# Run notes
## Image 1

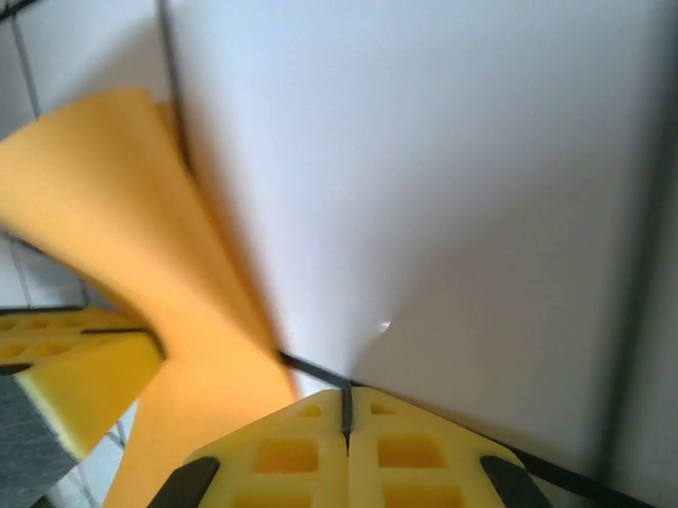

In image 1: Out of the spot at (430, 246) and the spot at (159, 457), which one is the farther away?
spot at (159, 457)
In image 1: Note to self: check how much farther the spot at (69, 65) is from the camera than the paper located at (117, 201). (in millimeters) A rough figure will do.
34
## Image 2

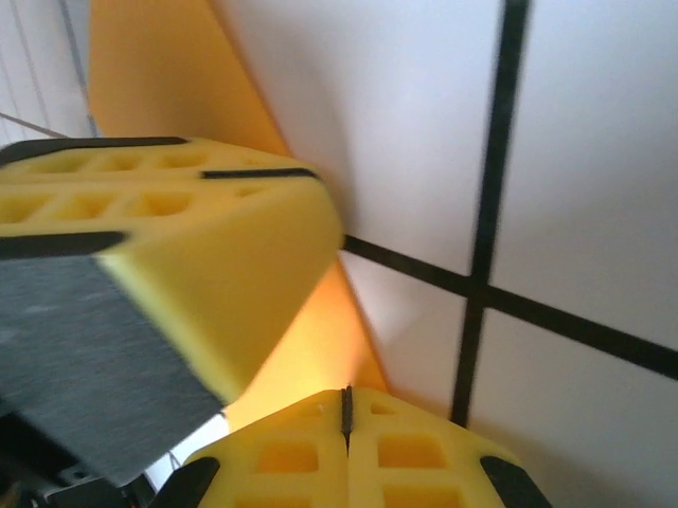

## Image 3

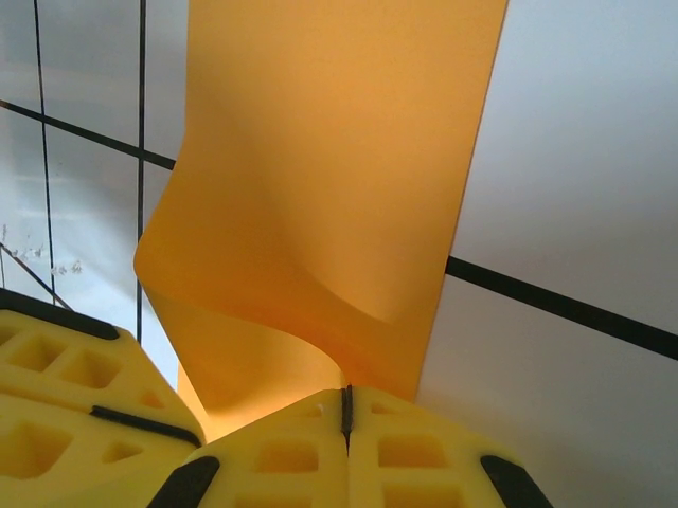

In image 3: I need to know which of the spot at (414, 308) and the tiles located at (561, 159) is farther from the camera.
spot at (414, 308)
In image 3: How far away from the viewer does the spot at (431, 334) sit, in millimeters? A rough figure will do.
94
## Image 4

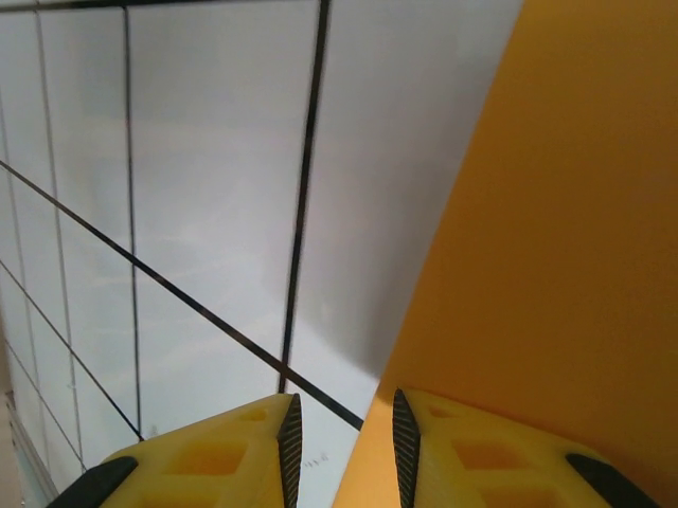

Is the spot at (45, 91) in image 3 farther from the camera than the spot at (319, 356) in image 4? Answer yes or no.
Yes
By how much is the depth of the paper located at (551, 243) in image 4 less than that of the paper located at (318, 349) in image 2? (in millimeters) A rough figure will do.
38
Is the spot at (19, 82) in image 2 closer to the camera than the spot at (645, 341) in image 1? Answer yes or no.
No
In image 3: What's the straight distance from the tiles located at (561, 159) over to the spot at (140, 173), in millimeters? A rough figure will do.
147
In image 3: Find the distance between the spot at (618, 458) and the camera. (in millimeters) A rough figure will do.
75
